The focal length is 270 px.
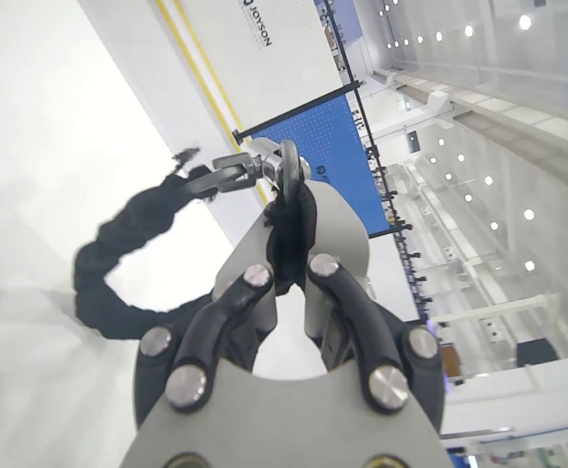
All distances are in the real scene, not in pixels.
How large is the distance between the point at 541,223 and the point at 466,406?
2.475m

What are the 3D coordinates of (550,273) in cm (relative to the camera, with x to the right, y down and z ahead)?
(362.1, 55.2, 338.2)

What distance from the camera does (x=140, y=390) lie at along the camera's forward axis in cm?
6.6

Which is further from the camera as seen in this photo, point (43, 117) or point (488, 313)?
point (488, 313)

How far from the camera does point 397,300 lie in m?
3.031

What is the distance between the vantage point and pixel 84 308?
0.240 meters

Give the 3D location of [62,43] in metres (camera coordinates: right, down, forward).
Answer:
(-0.269, -0.228, 0.288)

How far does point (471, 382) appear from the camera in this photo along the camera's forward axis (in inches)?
124.83

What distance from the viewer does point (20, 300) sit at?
0.218 metres

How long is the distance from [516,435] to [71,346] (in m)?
4.169

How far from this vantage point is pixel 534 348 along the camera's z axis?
320.0 cm

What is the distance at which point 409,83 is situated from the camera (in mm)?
4810

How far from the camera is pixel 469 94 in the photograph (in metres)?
3.642

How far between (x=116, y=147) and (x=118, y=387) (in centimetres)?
27.5

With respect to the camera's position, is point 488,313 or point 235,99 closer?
point 235,99

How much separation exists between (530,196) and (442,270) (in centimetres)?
184.6

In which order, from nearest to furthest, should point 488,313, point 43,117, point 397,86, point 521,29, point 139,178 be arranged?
point 43,117
point 139,178
point 521,29
point 488,313
point 397,86
